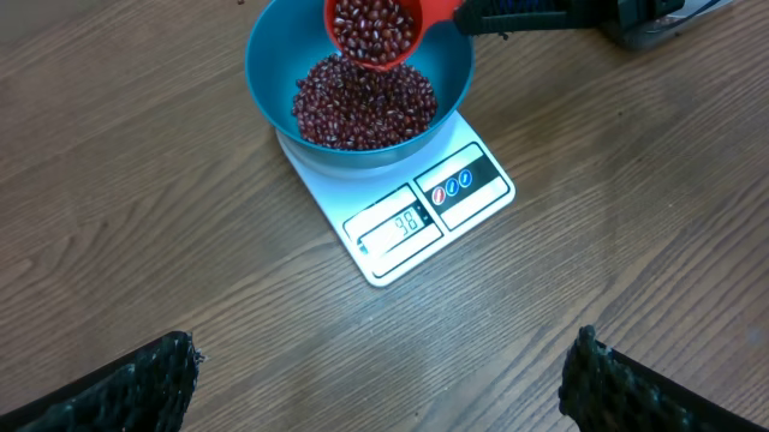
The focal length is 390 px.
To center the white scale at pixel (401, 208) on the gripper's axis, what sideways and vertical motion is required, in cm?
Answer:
Right by 1.4 cm, down by 6.8 cm
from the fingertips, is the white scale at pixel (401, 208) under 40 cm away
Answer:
Yes
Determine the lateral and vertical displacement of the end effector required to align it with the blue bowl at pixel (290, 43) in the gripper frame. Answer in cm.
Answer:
Left by 7.9 cm, up by 6.0 cm
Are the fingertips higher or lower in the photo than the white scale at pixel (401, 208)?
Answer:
Lower
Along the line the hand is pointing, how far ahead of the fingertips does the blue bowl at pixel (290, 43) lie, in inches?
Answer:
10.9 in
